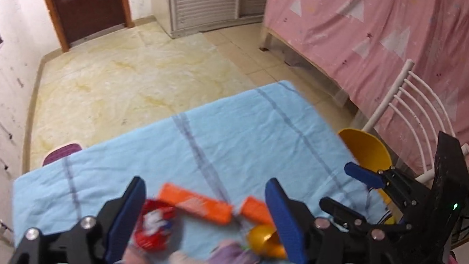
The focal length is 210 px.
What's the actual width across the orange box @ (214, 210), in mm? 25 millimeters.
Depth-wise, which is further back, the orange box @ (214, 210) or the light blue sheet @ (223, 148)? The light blue sheet.
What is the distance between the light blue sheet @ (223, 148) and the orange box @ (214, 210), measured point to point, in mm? 104 millimeters.
